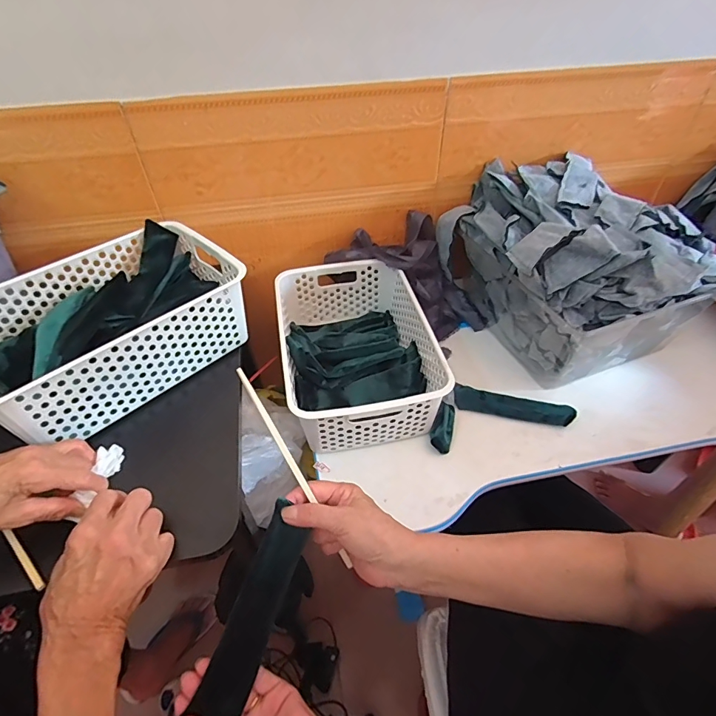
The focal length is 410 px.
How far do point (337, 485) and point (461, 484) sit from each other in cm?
21.3

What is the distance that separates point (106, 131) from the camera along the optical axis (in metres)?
0.572

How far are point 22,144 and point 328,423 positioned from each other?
1.867ft

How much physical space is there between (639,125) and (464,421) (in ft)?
2.227

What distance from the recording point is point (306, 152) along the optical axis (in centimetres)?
64.4

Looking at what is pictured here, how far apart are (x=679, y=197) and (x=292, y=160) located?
88.8 cm

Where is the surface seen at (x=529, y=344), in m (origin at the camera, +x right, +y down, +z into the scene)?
(0.274, -0.022, 0.663)

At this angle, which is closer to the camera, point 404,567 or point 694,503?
point 404,567

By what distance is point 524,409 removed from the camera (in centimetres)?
62.9

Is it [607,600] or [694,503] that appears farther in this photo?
[694,503]

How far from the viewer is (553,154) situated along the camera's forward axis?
0.750 meters

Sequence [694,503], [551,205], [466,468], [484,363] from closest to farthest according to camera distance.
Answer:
[466,468] < [551,205] < [484,363] < [694,503]

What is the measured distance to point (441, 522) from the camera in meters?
0.516

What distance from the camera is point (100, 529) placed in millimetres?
345

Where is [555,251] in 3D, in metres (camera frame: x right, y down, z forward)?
(0.275, -0.149, 0.577)

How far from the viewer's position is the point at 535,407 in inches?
24.83

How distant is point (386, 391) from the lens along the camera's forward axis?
1.892ft

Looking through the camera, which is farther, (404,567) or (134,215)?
(134,215)

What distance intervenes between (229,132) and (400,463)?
20.87 inches

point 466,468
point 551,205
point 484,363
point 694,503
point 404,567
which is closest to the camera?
point 404,567

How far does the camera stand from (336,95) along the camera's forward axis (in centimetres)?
59.4

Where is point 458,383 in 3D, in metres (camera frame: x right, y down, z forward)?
(0.164, 0.041, 0.671)

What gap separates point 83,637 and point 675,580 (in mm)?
472
